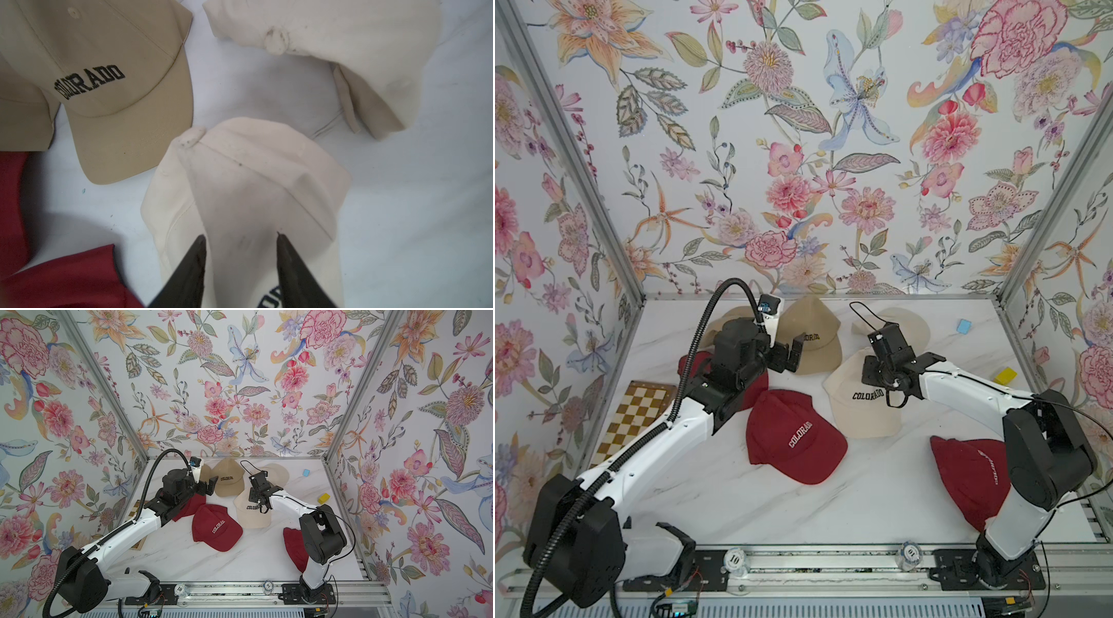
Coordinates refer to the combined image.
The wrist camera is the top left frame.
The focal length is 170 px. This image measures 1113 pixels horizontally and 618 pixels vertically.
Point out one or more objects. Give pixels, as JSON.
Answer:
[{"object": "cream cap", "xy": [252, 181]}]

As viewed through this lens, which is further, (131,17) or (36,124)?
(36,124)

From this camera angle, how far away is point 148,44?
185mm

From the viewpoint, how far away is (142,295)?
0.178 metres

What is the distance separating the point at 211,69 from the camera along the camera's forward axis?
0.669 feet

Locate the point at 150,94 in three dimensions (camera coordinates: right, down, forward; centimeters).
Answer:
(-10.2, -5.7, 19.6)

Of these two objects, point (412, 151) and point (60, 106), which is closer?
point (412, 151)

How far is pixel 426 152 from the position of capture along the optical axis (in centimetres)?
15.3

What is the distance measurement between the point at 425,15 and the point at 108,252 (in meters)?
0.295

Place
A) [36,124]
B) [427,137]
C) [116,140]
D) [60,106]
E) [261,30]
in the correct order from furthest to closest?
[60,106] > [36,124] > [116,140] > [427,137] > [261,30]

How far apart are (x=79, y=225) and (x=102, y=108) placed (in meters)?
0.133

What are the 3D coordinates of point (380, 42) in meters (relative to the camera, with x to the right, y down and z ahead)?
(0.072, -0.050, 0.088)

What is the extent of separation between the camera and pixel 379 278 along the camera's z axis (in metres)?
0.146

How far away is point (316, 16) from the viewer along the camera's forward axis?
88 millimetres

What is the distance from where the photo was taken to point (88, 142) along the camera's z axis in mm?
207

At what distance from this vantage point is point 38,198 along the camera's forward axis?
0.726 feet

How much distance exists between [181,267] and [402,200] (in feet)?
0.605

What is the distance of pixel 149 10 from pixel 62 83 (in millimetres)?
110
